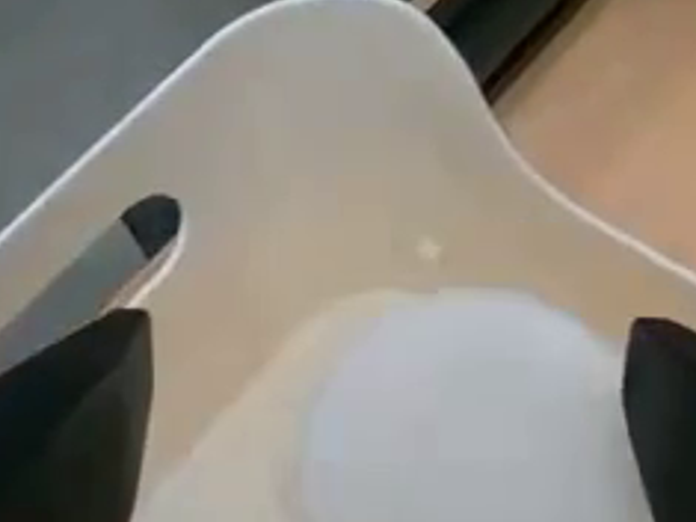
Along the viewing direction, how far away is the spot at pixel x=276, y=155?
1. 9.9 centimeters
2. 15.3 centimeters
2.
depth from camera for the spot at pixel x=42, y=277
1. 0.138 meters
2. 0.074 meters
1.
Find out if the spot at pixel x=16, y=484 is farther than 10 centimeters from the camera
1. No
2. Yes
1.
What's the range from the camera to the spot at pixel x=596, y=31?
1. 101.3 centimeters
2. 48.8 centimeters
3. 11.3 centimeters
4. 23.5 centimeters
4.
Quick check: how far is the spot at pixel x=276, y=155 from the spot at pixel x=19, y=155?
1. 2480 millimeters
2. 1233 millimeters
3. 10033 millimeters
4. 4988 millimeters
2.
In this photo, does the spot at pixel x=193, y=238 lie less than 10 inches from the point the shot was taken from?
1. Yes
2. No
1.
